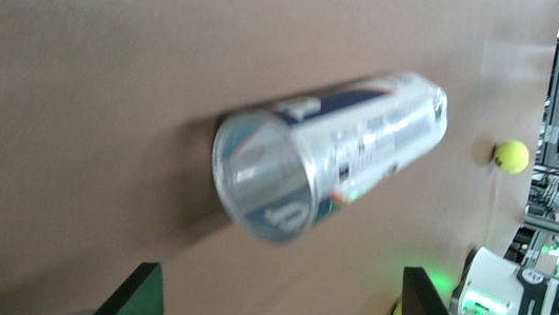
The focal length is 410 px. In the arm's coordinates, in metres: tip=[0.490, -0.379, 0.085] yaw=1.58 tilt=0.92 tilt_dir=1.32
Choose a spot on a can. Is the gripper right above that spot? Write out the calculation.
Can: pixel (301, 157)
Going straight down, the gripper lands at: (155, 223)
Gap right in the picture ≈ 0.056 m
Gap up in the picture ≈ 0.032 m
Picture right, in the arm's axes = (cos(yaw), sin(yaw)) = (cos(1.58), sin(1.58)) = (-0.009, 1.000)
Picture up, in the arm's axes = (-sin(yaw), cos(yaw)) = (-1.000, -0.009)
Move = gap right × picture right + gap up × picture up = 0.056 × (-0.009, 1.000) + 0.032 × (-1.000, -0.009) = (-0.033, 0.056) m
New position = tip + move = (0.490, -0.379) + (-0.033, 0.056) = (0.457, -0.323) m
Distance to move = √((-0.033)² + 0.056²) = 0.065 m
Lined up (within 0.02 m)? 0.065 ≥ 0.02, so no
